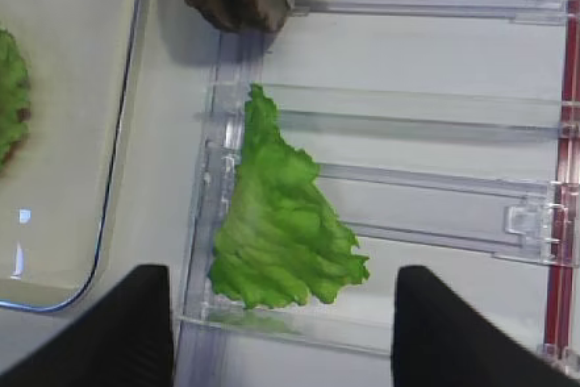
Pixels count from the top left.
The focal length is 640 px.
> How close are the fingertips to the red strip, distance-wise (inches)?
9.5 inches
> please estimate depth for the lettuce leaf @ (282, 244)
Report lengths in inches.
10.8 inches
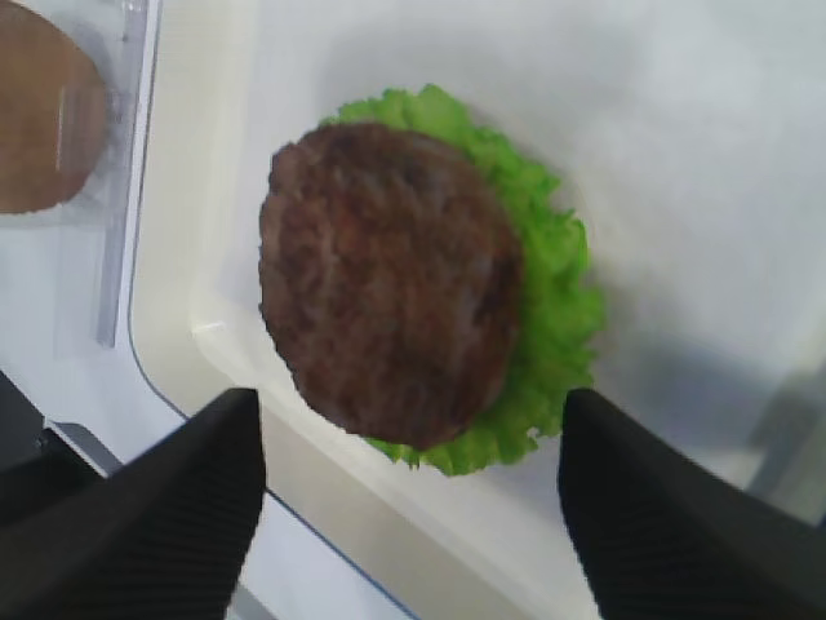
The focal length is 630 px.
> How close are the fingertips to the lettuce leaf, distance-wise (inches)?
2.2 inches
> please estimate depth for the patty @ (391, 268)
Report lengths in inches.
6.5 inches
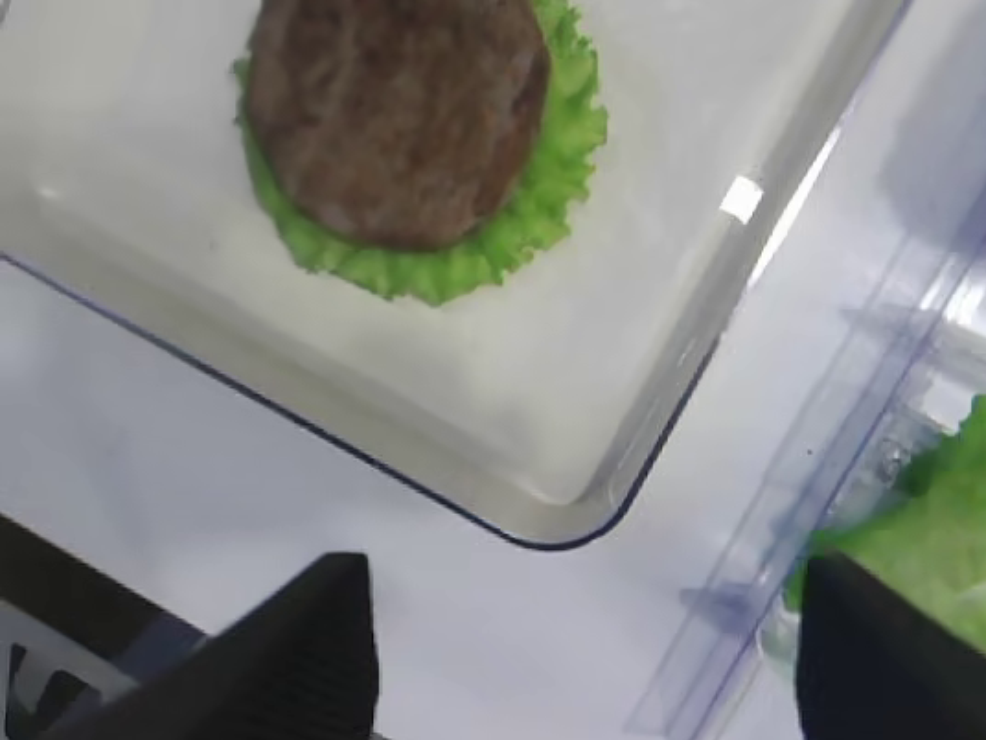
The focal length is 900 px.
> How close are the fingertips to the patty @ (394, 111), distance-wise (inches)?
7.4 inches
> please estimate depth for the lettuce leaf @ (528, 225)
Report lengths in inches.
10.9 inches
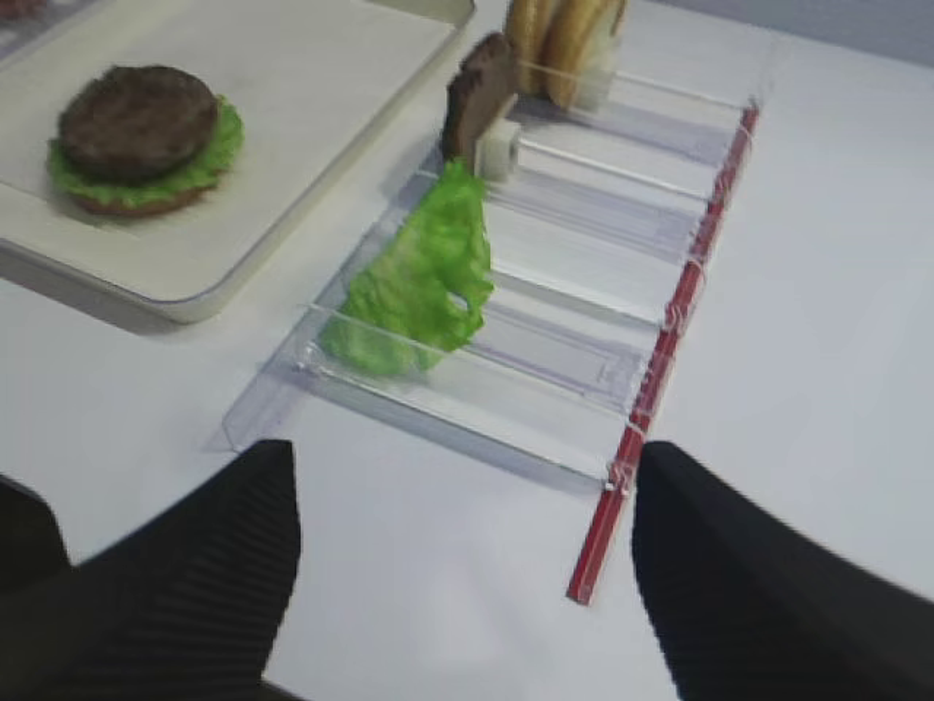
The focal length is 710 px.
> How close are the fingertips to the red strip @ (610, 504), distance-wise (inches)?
8.7 inches
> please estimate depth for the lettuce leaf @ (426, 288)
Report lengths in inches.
13.1 inches
